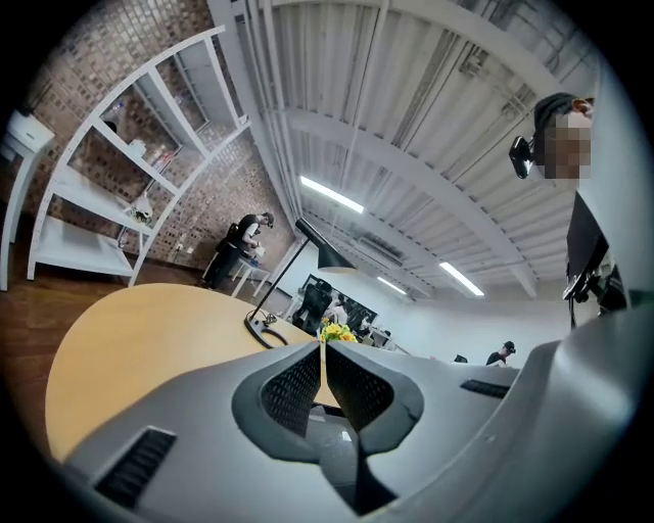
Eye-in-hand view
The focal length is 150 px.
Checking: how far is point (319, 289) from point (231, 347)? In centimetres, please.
Roughly 193.4 centimetres in a straight line.
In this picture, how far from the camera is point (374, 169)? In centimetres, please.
Approximately 218.8 centimetres.
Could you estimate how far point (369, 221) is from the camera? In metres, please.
Point (369, 221) sits about 3.312 metres away.
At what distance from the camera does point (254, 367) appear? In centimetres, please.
6.4 centimetres, roughly.
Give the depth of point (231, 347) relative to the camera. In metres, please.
It's about 0.348 metres away.
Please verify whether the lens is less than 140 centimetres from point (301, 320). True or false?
false
